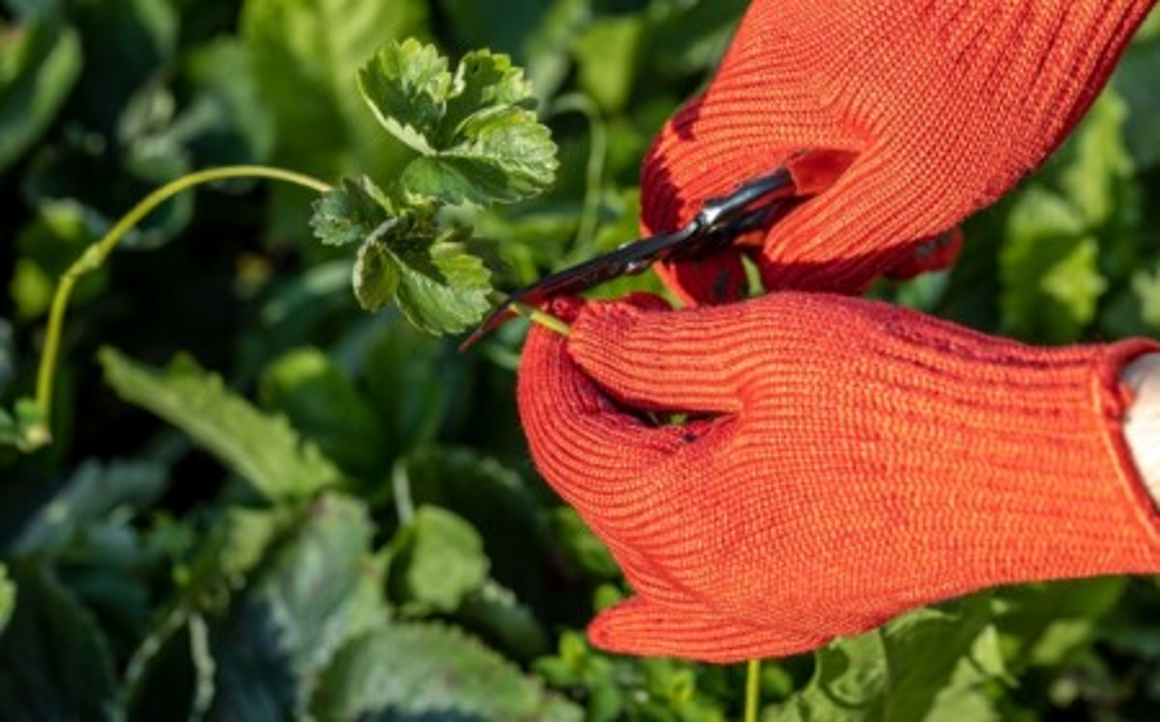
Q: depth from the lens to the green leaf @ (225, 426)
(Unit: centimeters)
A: 107.5 centimeters
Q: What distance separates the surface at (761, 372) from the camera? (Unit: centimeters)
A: 73.4 centimeters
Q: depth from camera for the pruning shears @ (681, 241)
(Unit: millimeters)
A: 799 millimeters
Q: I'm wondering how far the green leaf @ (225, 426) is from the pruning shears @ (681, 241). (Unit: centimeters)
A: 32.1 centimeters
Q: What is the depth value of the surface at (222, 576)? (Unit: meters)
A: 1.037 meters
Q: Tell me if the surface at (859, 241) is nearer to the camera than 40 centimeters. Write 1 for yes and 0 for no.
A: 0
